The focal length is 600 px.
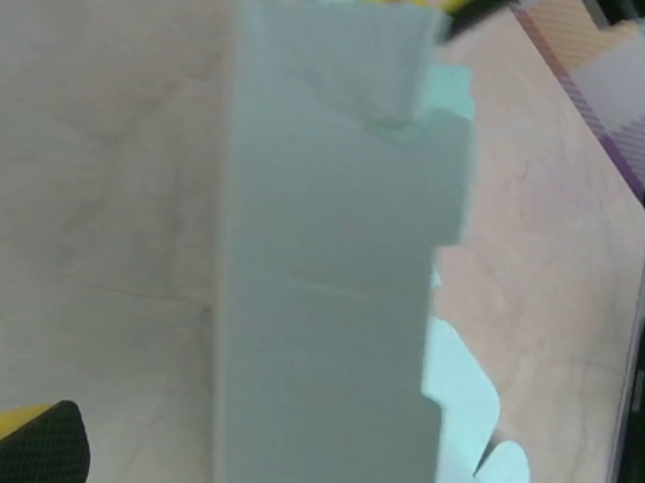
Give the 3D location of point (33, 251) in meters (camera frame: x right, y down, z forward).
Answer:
(-0.103, 0.003, 0.222)

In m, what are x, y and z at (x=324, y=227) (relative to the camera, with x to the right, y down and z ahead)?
(0.000, -0.002, 0.100)

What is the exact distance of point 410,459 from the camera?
4.09 inches

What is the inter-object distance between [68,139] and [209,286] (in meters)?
0.08

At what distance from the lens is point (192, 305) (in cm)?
25.3

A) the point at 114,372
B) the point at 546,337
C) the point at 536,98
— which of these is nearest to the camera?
the point at 114,372

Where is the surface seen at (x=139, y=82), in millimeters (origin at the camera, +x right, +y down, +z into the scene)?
(-83, -73, 274)

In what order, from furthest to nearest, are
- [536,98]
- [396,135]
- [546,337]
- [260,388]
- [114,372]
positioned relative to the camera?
[536,98]
[546,337]
[114,372]
[260,388]
[396,135]

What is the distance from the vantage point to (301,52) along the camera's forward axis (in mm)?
95

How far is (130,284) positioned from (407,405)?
0.17m

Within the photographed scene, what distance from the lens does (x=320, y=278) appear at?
0.334 feet

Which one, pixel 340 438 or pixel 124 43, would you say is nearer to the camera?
pixel 340 438

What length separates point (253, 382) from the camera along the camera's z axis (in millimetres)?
112

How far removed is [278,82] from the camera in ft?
0.32

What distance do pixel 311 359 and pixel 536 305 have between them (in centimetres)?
34.9

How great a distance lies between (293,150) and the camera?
9.9 centimetres

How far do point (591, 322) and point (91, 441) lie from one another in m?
0.38

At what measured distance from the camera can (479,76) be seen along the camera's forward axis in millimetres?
487

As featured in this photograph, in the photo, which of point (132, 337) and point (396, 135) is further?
point (132, 337)

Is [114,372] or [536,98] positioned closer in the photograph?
[114,372]

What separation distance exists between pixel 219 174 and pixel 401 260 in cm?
20.1

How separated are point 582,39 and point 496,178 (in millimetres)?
297

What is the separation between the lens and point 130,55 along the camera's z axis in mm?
276
